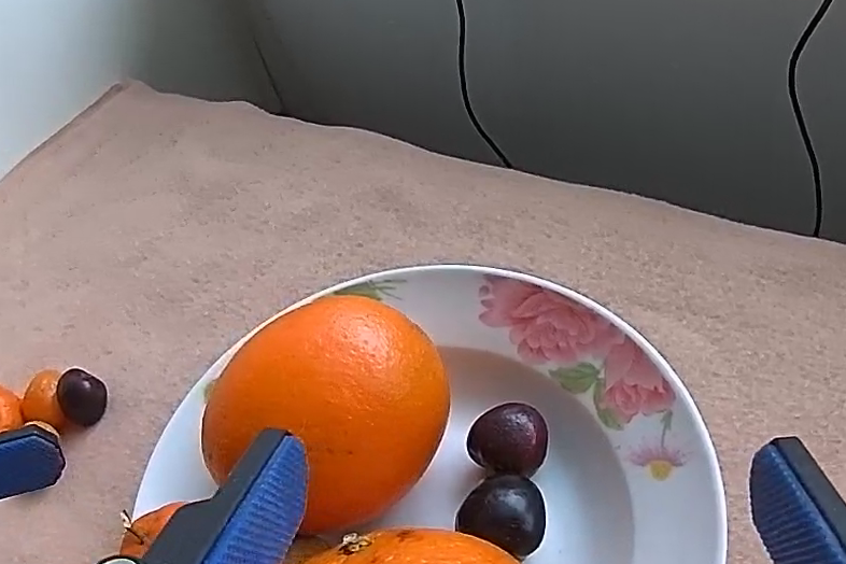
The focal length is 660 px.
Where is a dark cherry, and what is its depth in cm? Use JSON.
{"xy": [505, 510], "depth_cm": 16.8}
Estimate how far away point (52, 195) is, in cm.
36.7
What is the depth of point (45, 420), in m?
0.232
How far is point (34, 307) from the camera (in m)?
0.296
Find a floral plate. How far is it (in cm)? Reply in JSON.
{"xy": [630, 560], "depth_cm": 16.3}
